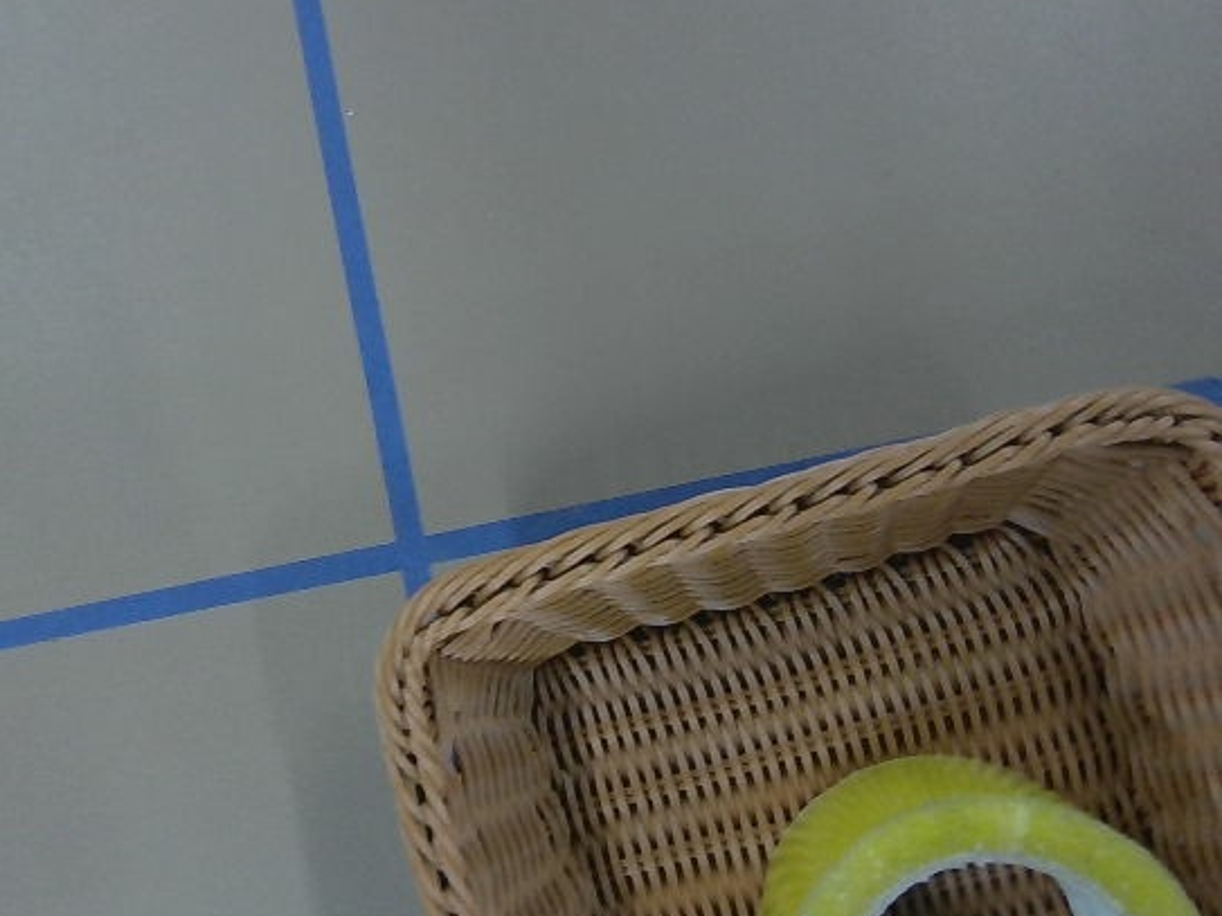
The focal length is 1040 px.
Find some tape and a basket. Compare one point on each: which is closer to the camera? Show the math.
Tape: pixel (910, 820), depth ≈ 27.7 cm
Basket: pixel (620, 703), depth ≈ 33.8 cm
Compare the depths: 27.7 < 33.8
Answer: tape
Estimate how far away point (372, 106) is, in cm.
38.3
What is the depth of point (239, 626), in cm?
37.0
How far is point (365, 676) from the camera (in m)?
0.363
